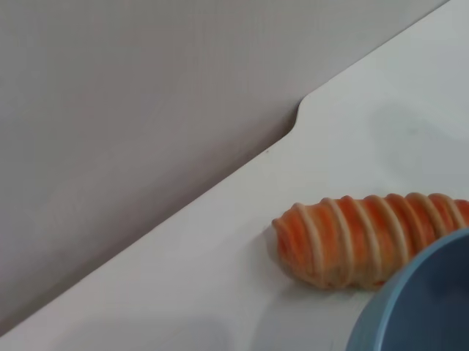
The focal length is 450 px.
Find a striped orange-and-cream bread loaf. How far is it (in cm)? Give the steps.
Pixel: (346, 241)
Edges: (369, 196), (374, 287)
Size in pixels = sqrt((374 - 369)^2 + (287 - 196)^2) = 91 px
Actual size: about 6.2 cm
Depth = focal length * actual size / size in pixels = 450 * 6.2 / 91 = 30.7 cm
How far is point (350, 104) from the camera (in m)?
0.436
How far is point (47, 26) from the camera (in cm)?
21.1
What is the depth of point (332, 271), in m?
0.285
